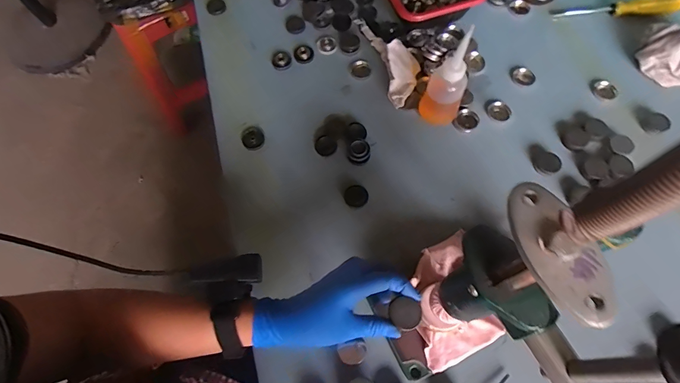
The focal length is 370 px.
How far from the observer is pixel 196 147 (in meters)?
1.30

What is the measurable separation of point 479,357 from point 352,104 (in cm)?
38.4

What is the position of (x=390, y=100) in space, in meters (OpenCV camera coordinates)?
(0.078, -0.140, 0.562)

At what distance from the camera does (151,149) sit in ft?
4.35

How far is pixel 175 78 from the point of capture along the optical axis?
5.358 ft

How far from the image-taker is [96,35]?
1.54 metres

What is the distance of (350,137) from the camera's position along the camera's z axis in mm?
539

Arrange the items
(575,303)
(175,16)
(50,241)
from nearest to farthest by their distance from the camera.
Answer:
1. (575,303)
2. (175,16)
3. (50,241)

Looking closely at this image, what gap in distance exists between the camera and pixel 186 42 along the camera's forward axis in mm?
1547

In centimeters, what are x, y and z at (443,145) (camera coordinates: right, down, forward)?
(15.7, -7.0, 55.5)

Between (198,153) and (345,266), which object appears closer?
(345,266)

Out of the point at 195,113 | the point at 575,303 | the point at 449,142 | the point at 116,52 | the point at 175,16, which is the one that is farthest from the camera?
the point at 116,52

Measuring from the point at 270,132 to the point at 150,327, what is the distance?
306 millimetres

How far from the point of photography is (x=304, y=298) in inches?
15.02

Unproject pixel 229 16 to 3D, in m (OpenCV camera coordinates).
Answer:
(-0.196, -0.309, 0.649)

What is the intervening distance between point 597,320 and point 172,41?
172.5 centimetres

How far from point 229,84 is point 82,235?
3.688 feet

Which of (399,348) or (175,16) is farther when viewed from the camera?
(175,16)

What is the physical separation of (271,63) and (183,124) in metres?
0.82

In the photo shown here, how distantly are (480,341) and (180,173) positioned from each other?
3.913 feet

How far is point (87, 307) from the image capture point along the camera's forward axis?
0.36 m

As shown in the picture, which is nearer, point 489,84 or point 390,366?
point 390,366

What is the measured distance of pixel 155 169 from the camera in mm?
1319
